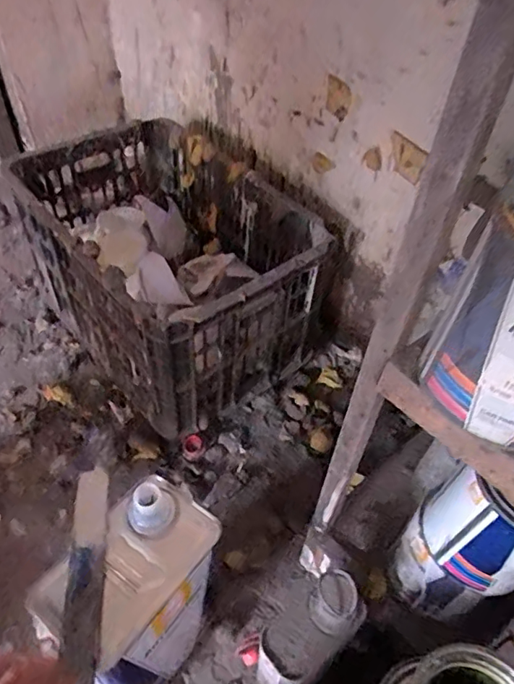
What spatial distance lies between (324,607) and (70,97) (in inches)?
46.60

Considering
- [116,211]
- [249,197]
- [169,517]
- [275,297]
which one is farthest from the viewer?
[116,211]

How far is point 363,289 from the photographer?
93.0 cm

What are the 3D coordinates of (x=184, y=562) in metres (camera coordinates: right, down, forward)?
(-0.069, 0.210, 0.489)

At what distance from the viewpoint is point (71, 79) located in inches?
47.16

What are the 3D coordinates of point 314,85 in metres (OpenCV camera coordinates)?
(0.085, -0.377, 0.793)

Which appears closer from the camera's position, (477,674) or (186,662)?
(477,674)

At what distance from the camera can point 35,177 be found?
930mm

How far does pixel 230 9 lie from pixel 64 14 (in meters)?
0.46

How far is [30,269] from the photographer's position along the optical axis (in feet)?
3.64

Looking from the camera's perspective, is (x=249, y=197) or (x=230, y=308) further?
(x=249, y=197)

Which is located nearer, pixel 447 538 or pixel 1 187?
pixel 447 538

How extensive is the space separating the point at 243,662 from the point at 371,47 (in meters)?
0.80

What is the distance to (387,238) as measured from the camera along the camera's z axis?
32.35 inches

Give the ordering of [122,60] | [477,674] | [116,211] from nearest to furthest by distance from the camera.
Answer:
[477,674]
[116,211]
[122,60]

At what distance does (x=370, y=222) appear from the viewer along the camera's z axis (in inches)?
33.15

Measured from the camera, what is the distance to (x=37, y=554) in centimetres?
73.1

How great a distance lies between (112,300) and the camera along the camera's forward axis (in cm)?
71.1

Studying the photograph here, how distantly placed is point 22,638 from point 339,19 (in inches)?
35.44

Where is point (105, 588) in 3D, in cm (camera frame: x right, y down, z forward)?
(-13.7, 22.3, 46.4)

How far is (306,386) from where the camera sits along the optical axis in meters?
0.96

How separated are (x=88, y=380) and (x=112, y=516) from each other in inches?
17.63

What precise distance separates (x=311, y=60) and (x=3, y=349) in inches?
28.35
